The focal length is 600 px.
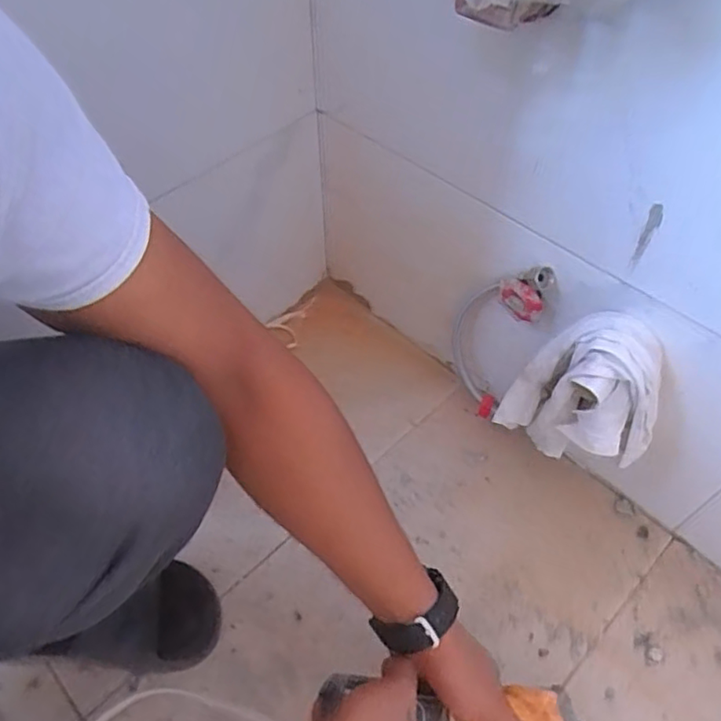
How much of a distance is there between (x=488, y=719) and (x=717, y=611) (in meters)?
0.334

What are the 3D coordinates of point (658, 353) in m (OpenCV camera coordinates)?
(0.265, -0.006, 0.534)

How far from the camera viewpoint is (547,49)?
1.544ft

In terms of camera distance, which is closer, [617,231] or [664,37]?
[664,37]

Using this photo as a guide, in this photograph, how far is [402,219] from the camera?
2.308 feet

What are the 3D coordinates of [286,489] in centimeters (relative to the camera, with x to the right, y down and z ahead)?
(-5.2, 9.1, 42.3)

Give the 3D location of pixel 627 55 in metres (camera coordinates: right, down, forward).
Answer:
(0.187, -0.214, 0.421)

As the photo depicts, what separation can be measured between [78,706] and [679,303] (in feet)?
2.225

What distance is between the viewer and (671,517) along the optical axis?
68.6 centimetres

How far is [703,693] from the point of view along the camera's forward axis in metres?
0.599

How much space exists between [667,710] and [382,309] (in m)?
0.572

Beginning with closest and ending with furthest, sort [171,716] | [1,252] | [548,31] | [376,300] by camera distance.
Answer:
[1,252] < [548,31] < [171,716] < [376,300]

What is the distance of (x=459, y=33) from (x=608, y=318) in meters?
0.307

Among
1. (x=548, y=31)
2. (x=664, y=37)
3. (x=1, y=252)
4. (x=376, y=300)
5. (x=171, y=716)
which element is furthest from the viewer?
(x=376, y=300)

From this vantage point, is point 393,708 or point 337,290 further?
point 337,290

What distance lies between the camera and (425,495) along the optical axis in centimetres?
71.9

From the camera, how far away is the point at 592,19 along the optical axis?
0.418 metres

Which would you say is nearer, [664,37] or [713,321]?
[664,37]

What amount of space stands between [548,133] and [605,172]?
6.2 cm

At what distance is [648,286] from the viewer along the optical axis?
52.0 cm

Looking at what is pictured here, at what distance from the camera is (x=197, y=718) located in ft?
1.929

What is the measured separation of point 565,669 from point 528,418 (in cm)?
25.8

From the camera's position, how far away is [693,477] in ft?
2.065
